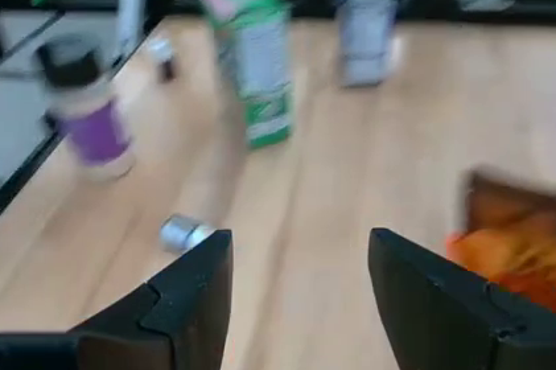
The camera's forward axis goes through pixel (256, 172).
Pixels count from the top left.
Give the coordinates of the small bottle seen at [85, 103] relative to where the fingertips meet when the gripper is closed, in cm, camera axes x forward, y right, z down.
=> [20.2, -13.7, -6.9]
